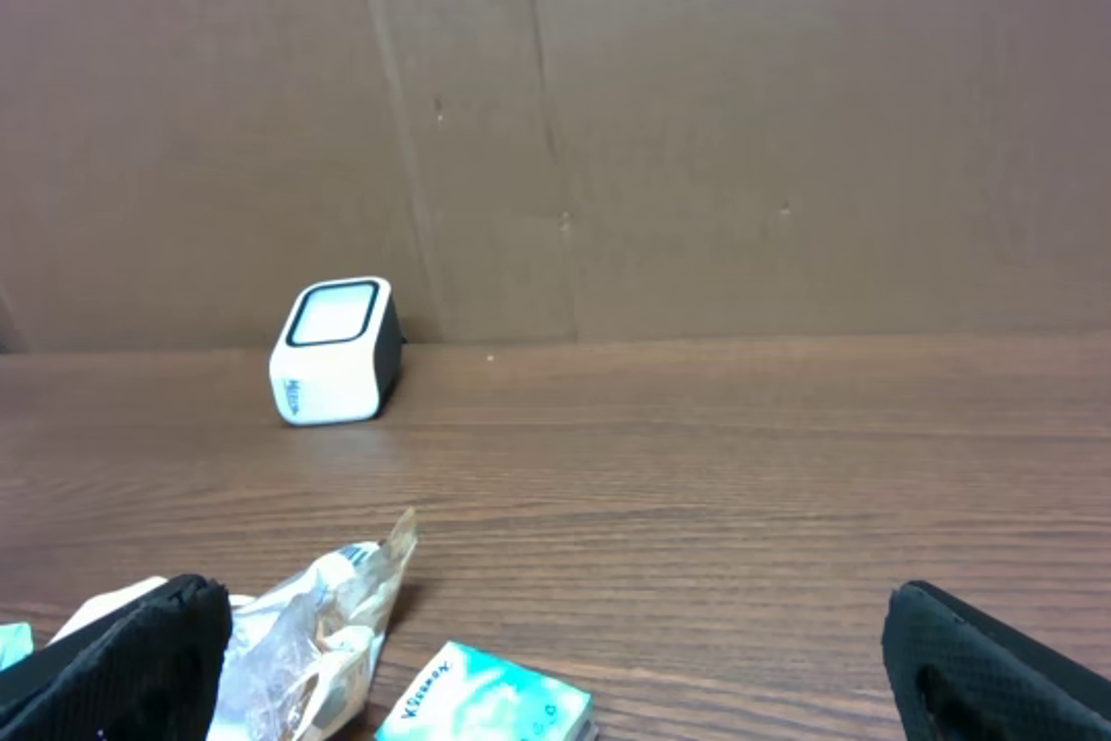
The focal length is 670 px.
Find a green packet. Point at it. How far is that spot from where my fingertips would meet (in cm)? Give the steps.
Where the fingertips would meet: pixel (566, 613), depth ≈ 9.5 cm
Green packet: pixel (476, 698), depth ≈ 26.5 cm
Ahead = object depth - fingertip depth = 26.5 - 9.5 = 17.0 cm
Right of the fingertips ≈ -3.6 cm
Down from the fingertips ≈ 9.7 cm
Straight-line distance = √(ahead² + right² + down²) = √(17.0² + (-3.6)² + 9.7²) = 19.9 cm
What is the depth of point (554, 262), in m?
0.631
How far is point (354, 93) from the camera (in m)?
0.604
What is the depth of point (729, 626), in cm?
31.8
